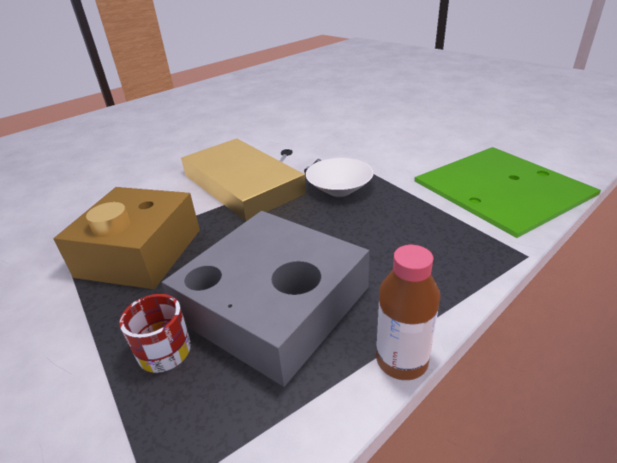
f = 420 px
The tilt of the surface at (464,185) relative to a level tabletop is 0 degrees.
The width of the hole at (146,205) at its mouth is 19 mm.
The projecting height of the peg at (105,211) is 21 mm.
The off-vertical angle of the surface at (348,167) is 45 degrees.
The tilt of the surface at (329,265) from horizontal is 0 degrees.
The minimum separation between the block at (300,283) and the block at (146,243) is 59 mm.
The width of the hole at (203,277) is 38 mm.
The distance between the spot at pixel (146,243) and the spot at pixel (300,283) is 182 mm.
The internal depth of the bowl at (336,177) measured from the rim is 30 mm.
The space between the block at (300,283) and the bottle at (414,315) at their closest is 50 mm.
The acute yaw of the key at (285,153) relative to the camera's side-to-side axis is 76 degrees.
